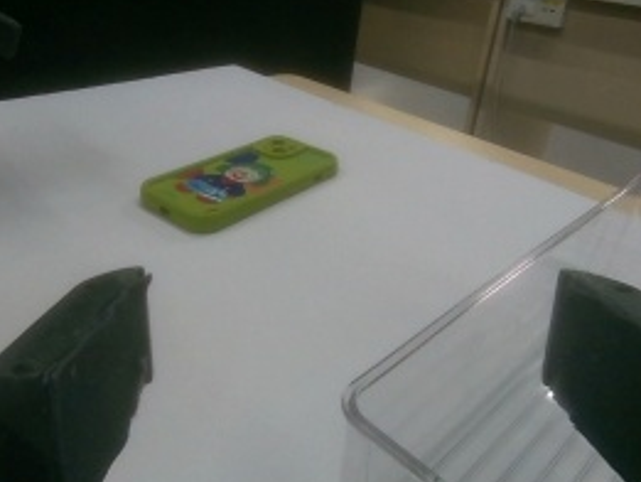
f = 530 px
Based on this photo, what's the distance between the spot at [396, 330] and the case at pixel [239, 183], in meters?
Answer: approximately 0.170m
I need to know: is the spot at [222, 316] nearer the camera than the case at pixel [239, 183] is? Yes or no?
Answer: yes
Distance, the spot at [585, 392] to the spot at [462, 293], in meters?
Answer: approximately 0.225m
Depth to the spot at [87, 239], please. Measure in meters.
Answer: approximately 0.333m
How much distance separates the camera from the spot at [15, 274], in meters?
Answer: approximately 0.297m
